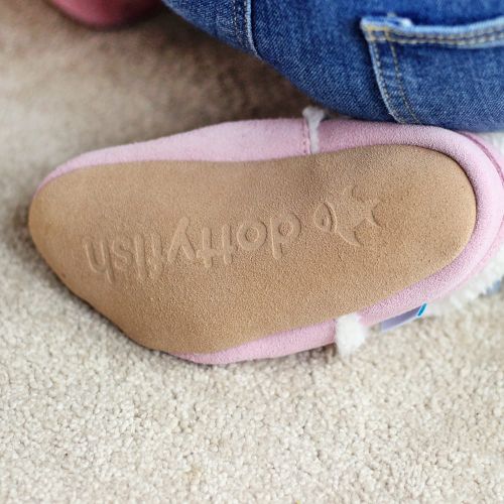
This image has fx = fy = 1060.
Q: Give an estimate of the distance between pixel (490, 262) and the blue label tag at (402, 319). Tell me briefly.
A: I'd say 3.4 cm.
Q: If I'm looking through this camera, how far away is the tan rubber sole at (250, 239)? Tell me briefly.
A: Depth: 33.5 cm.
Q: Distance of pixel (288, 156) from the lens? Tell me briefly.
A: Around 34.6 cm.
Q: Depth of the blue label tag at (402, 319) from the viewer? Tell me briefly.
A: 34.6 cm from the camera.
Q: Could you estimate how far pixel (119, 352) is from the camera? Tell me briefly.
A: About 34.6 cm from the camera.
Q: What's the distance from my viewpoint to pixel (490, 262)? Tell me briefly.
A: 33.9 cm, roughly.
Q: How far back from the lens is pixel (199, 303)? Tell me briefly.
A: Depth: 33.3 cm.
